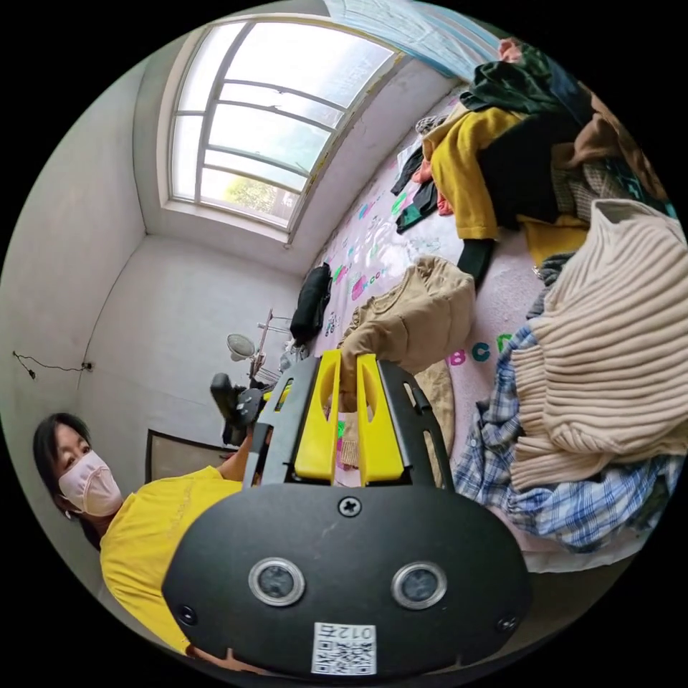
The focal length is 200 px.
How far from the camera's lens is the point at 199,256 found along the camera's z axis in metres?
2.54

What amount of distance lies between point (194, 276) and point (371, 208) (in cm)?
273.1

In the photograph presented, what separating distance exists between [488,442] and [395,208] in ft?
4.52

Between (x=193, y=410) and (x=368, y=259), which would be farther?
(x=193, y=410)

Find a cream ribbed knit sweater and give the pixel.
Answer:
(609, 358)

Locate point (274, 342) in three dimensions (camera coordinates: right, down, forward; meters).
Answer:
(-0.986, -0.123, 2.693)

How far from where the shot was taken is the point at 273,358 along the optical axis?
263.9cm

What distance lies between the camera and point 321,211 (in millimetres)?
2216

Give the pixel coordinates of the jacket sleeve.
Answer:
(408,322)

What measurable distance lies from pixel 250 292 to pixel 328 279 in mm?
1697

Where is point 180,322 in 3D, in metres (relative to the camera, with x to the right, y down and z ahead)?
(-2.326, -0.407, 2.257)

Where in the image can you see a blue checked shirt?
(559, 494)

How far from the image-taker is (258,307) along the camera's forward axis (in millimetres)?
2925

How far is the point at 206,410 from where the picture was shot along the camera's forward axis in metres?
2.23

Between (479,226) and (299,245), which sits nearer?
(479,226)

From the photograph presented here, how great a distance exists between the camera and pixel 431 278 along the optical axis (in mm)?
672

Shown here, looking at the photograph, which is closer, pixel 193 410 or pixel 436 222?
pixel 436 222

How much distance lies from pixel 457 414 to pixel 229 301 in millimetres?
3179

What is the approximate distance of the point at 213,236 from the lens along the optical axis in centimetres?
246.4

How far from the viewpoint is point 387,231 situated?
113.5 centimetres
